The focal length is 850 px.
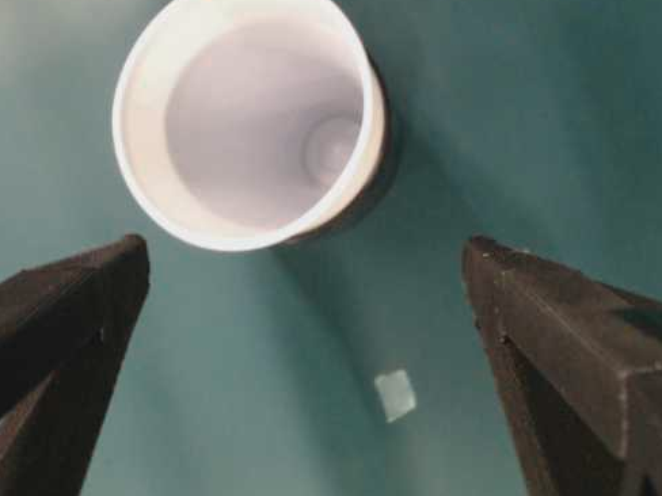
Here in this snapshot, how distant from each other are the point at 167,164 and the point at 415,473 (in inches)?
5.83

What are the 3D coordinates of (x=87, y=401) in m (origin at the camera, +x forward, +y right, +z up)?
(0.107, -0.031, -0.019)

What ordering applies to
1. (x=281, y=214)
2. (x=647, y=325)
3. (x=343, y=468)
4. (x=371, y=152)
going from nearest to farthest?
(x=647, y=325)
(x=371, y=152)
(x=281, y=214)
(x=343, y=468)

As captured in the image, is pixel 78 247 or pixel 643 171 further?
pixel 78 247

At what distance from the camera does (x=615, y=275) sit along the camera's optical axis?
305 millimetres

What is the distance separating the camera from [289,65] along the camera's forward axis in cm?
28.3

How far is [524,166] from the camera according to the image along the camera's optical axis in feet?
1.02

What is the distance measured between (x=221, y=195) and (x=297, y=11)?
0.207ft

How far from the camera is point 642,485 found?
2.58 inches

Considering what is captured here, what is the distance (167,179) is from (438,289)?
0.371 feet

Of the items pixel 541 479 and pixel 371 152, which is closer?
pixel 541 479

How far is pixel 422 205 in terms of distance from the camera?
0.32 meters

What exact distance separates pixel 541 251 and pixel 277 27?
0.13 meters

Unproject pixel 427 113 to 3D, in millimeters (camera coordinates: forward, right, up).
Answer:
(317, 36, 50)

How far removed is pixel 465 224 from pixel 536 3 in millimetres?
85

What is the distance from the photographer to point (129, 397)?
0.34 metres

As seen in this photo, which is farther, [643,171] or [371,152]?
[643,171]

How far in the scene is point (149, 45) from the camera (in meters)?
0.25

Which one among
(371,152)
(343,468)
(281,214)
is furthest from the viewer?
(343,468)

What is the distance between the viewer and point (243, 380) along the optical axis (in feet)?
1.08

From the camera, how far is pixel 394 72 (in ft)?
1.05

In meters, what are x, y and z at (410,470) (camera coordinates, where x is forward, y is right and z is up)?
(0.317, 0.030, -0.084)
